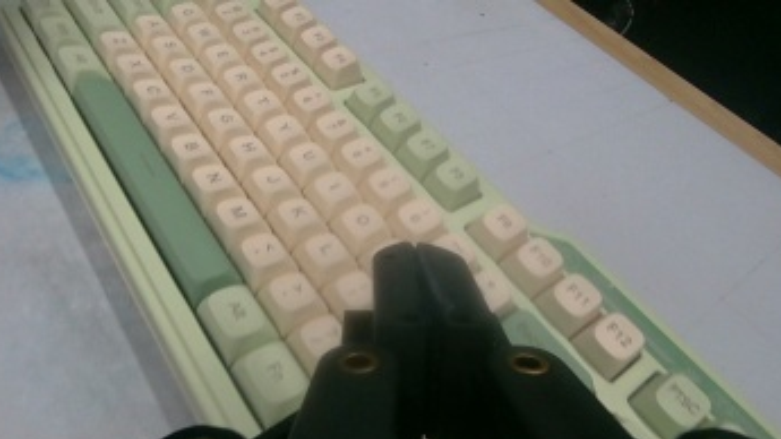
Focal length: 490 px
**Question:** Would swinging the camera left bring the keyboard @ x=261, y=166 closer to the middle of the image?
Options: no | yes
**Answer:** yes

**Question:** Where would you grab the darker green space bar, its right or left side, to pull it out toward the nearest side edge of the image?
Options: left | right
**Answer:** left

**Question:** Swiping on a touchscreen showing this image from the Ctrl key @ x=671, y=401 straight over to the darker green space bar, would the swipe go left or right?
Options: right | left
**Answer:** left

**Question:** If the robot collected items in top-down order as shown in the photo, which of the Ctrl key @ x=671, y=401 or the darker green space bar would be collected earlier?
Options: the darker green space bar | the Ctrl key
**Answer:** the darker green space bar

